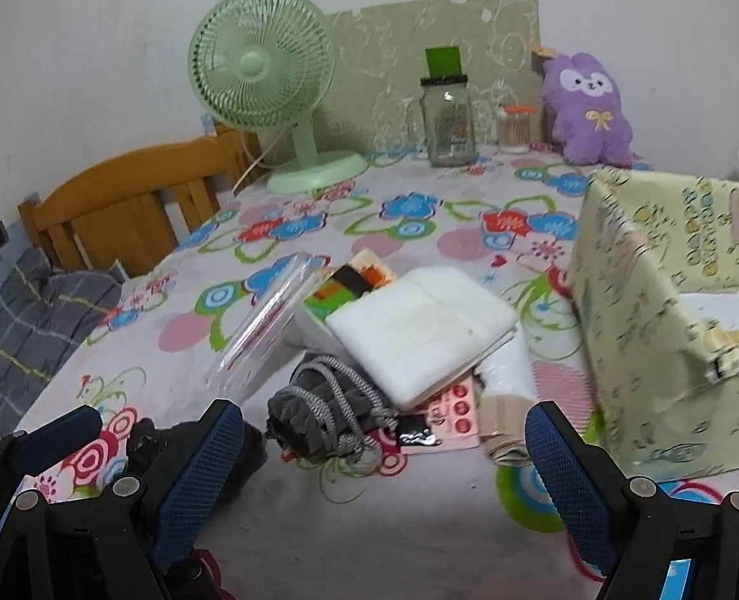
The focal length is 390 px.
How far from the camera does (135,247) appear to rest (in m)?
0.898

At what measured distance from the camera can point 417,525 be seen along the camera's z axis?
15.3 cm

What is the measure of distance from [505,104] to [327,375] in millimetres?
626

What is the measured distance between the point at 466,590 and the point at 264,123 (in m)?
0.560

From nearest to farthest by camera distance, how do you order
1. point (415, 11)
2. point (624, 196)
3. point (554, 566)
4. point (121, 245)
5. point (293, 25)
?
point (554, 566) < point (624, 196) < point (293, 25) < point (415, 11) < point (121, 245)

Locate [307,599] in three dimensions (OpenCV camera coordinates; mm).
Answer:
(-28, 127, 129)

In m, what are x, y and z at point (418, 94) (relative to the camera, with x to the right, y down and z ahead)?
(0.085, -0.367, 0.627)

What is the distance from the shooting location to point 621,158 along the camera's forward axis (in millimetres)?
472

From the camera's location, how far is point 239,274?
0.384 metres

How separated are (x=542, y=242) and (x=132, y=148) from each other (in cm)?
91.0

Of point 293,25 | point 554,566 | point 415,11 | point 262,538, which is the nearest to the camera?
point 554,566

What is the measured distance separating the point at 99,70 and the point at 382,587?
1.077m

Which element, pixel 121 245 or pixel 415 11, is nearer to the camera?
pixel 415 11

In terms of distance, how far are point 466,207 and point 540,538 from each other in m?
0.355

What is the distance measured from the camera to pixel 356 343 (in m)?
0.201

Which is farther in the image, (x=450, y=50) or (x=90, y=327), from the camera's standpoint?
(x=90, y=327)

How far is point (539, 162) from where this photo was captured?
1.733 ft

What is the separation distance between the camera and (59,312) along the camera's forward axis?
2.415 feet

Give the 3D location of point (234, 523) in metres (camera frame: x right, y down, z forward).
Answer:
(-0.069, 0.112, 0.165)

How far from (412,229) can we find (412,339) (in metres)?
0.223

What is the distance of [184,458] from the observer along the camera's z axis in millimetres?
81

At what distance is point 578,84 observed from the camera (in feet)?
1.556

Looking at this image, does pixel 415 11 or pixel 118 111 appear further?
pixel 118 111
